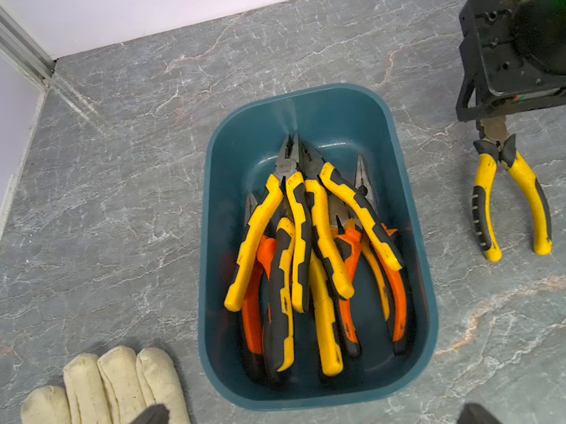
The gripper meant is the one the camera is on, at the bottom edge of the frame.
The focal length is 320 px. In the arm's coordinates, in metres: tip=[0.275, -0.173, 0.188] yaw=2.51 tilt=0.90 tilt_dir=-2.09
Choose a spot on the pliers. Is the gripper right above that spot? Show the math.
Pliers: pixel (497, 149)
Spot straight below the gripper: (333, 407)
Error right in the image ≈ 0.130 m
Error up in the image ≈ 0.163 m
Image right, in the arm's axes = (cos(yaw), sin(yaw)) = (cos(2.51), sin(2.51)) = (-0.807, 0.590)
Image up, in the arm's axes = (-sin(yaw), cos(yaw)) = (-0.590, -0.807)
Move = error right × image right + error up × image up = 0.130 × (-0.807, 0.590) + 0.163 × (-0.590, -0.807) = (-0.201, -0.055) m
New position = tip + move = (0.275, -0.173) + (-0.201, -0.055) = (0.074, -0.228) m
Length of the move = √((-0.201)² + (-0.055)²) = 0.208 m
Lined up (within 0.02 m)? 0.208 ≥ 0.02, so no
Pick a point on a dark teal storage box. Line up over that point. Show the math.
Dark teal storage box: pixel (338, 116)
Spot straight below the gripper: (333, 407)
Error right in the image ≈ 0.013 m
Error up in the image ≈ 0.240 m
Image right, in the arm's axes = (cos(yaw), sin(yaw)) = (cos(2.51), sin(2.51)) = (-0.807, 0.590)
Image up, in the arm's axes = (-sin(yaw), cos(yaw)) = (-0.590, -0.807)
Move = error right × image right + error up × image up = 0.013 × (-0.807, 0.590) + 0.240 × (-0.590, -0.807) = (-0.152, -0.186) m
New position = tip + move = (0.275, -0.173) + (-0.152, -0.186) = (0.123, -0.359) m
Length of the move = √((-0.152)² + (-0.186)²) = 0.240 m
Already lined up (within 0.02 m)? 0.240 ≥ 0.02, so no
